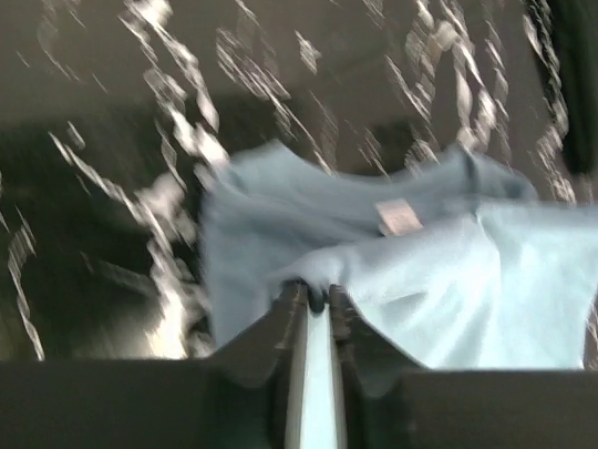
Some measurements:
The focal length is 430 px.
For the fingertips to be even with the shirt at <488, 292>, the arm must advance 0.063m.
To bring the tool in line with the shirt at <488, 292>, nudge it right.
